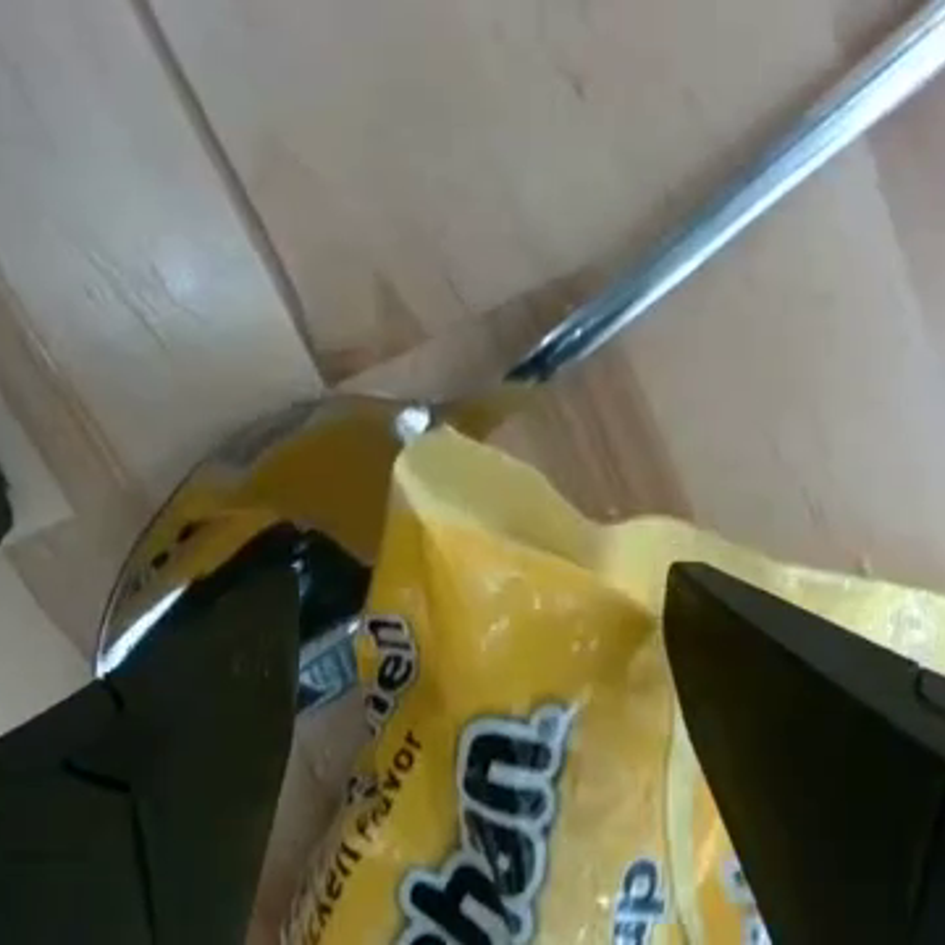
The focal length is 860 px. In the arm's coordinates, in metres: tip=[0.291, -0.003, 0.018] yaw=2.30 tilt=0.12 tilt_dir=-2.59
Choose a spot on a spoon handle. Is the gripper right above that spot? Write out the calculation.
Spoon handle: pixel (770, 182)
Where the gripper would land: (504, 609)
Gap right in the image ~ 0.042 m
Gap up in the image ~ 0.054 m
Image right, in the arm's axes = (cos(yaw), sin(yaw)) = (cos(2.30), sin(2.30)) = (-0.666, 0.746)
Image up, in the arm's axes = (-sin(yaw), cos(yaw)) = (-0.746, -0.666)
Move = gap right * image right + gap up * image up = 0.042 * (-0.666, 0.746) + 0.054 * (-0.746, -0.666) = (-0.068, -0.005) m
Goal = tip + move = (0.291, -0.003) + (-0.068, -0.005) = (0.223, -0.008) m
Length of the move = sqrt((-0.068)**2 + (-0.005)**2) = 0.068 m
Lined up (within 0.02 m)? 0.068 >= 0.02, so no
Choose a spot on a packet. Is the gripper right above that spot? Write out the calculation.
Packet: pixel (639, 762)
Where the gripper would land: (504, 609)
Gap right in the image ~ 0.016 m
Gap up in the image ~ -0.018 m
Image right, in the arm's axes = (cos(yaw), sin(yaw)) = (cos(2.30), sin(2.30)) = (-0.666, 0.746)
Image up, in the arm's axes = (-sin(yaw), cos(yaw)) = (-0.746, -0.666)
Move = gap right * image right + gap up * image up = 0.016 * (-0.666, 0.746) + (-0.018) * (-0.746, -0.666) = (0.003, 0.024) m
Goal = tip + move = (0.291, -0.003) + (0.003, 0.024) = (0.294, 0.021) m
Length of the move = sqrt(0.003**2 + 0.024**2) = 0.024 m
Lined up (within 0.02 m)? 0.024 >= 0.02, so no
